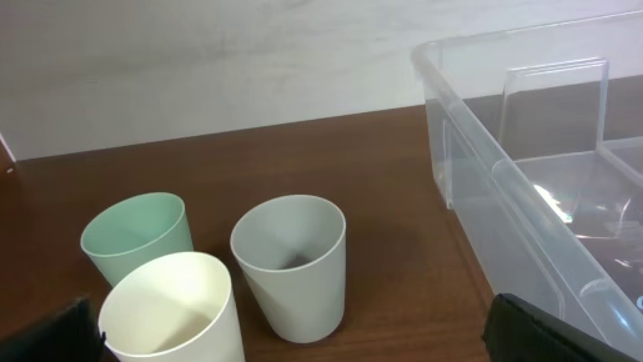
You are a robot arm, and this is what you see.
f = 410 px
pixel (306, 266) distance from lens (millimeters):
235
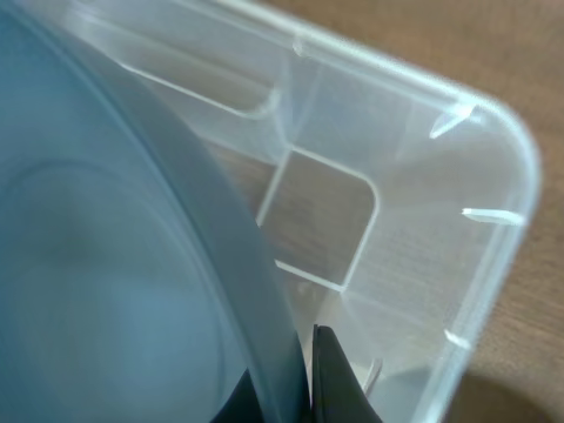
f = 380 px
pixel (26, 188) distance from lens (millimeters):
121
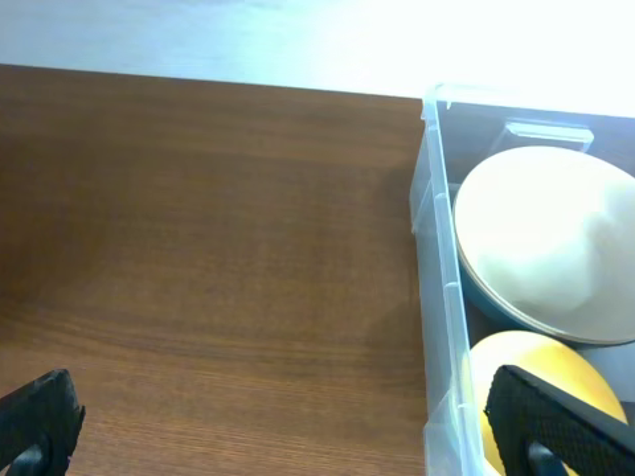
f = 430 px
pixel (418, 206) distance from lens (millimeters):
459
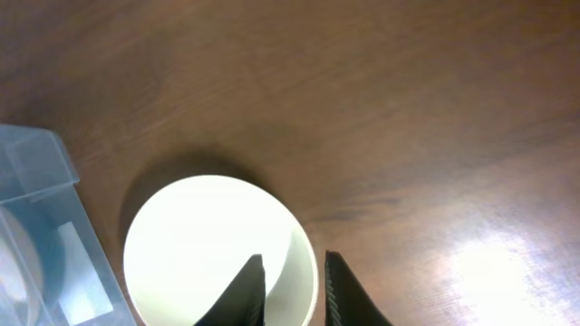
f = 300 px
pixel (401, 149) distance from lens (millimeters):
303
